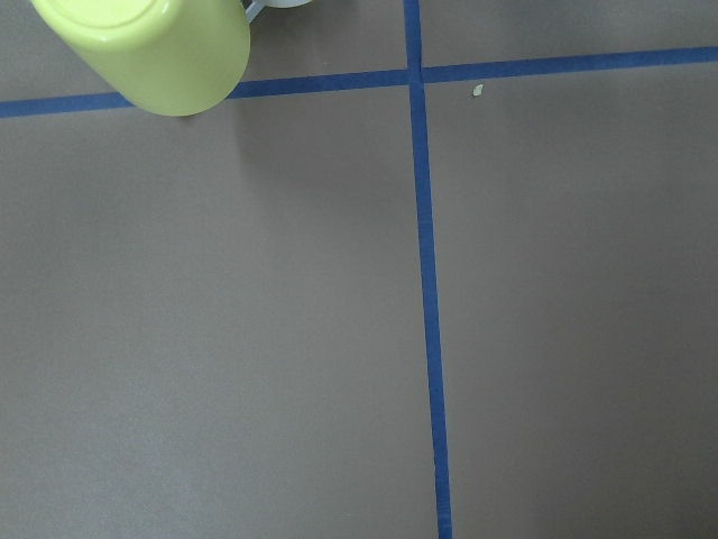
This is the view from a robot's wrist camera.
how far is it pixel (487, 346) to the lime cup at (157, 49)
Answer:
26.6 centimetres.
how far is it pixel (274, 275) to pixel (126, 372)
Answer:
12.2 centimetres.
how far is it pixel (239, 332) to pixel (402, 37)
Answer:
22.0 centimetres.
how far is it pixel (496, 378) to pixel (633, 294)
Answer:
10.9 centimetres.
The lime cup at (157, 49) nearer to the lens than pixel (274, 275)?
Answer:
Yes.
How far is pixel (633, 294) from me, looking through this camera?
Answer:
35.4 centimetres.
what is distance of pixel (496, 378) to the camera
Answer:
36.0 centimetres.
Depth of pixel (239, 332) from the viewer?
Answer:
35.3 centimetres.
